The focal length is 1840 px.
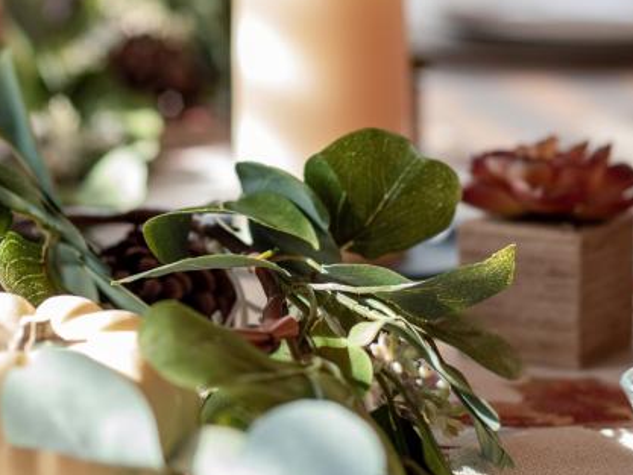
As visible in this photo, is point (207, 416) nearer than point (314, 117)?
Yes

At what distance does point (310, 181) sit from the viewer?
647 mm

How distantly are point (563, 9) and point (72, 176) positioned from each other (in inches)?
37.4

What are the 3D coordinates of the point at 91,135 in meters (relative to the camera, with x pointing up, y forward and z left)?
(0.07, 1.19, 0.15)

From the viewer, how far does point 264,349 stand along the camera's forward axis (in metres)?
0.57

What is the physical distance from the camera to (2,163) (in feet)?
2.15

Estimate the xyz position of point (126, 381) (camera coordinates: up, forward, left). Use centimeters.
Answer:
(-4, 49, 5)

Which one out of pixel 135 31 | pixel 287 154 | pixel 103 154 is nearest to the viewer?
pixel 287 154

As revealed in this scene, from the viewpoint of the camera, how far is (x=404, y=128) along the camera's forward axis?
1.02 m

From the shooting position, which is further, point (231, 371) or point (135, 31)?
point (135, 31)

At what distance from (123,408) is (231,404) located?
0.23 feet

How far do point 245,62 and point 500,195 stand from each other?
0.24 metres

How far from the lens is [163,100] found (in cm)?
138

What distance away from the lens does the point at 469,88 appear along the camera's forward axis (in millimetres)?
1616

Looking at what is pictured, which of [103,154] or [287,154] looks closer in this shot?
[287,154]

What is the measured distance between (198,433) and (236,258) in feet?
0.19

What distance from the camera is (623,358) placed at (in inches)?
32.5

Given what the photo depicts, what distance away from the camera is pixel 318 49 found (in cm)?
97

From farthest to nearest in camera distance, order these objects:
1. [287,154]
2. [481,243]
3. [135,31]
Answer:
[135,31] → [287,154] → [481,243]

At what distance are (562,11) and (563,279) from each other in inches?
47.5

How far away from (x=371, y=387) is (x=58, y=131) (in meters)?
0.64

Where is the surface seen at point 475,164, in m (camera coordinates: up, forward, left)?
(0.03, 0.80, -0.07)

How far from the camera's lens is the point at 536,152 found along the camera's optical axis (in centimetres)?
80
